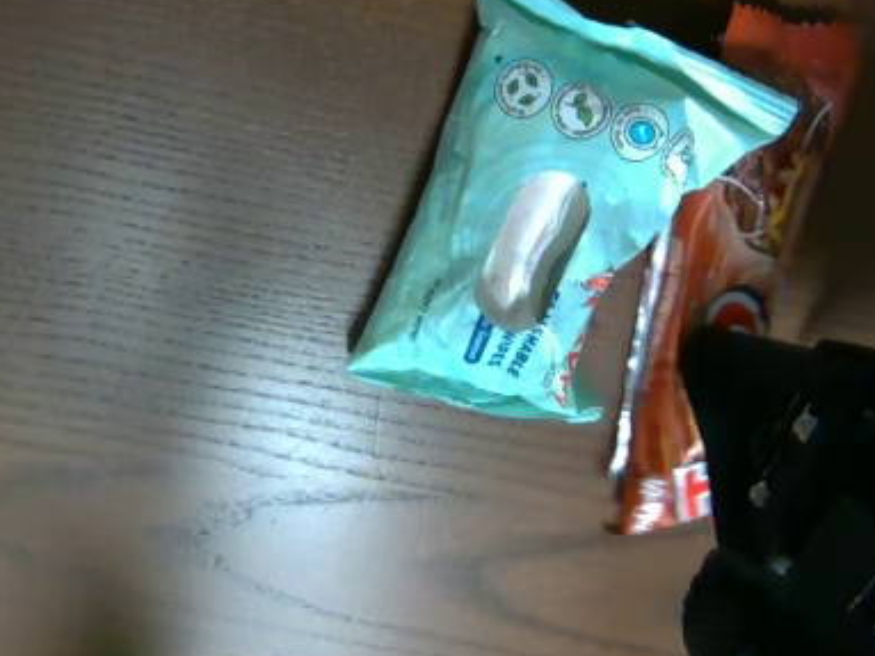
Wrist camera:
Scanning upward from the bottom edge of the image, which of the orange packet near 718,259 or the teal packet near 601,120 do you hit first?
the orange packet
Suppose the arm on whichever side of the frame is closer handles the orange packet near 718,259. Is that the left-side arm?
no
